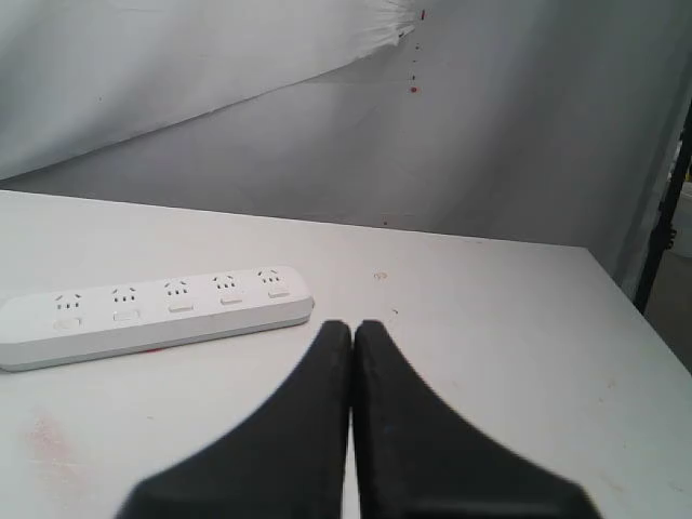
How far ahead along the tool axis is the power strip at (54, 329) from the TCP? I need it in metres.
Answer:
0.256 metres.
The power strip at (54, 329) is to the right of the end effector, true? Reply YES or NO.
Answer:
NO.
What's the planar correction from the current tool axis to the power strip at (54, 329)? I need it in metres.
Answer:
Left by 0.217 metres; down by 0.132 metres.
